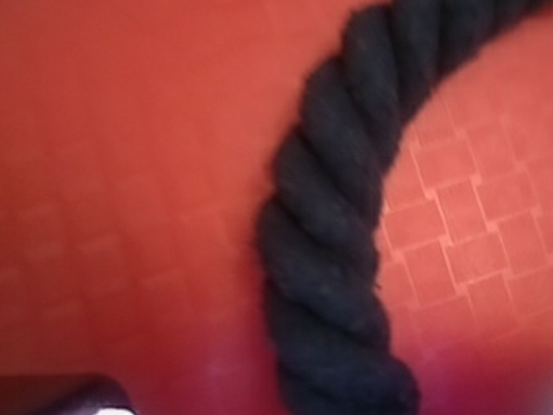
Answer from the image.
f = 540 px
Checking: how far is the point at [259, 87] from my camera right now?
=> 10.2 centimeters
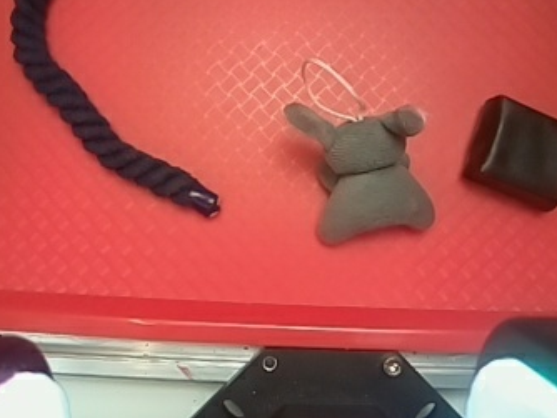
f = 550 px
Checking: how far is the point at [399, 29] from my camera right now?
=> 30.6 centimeters
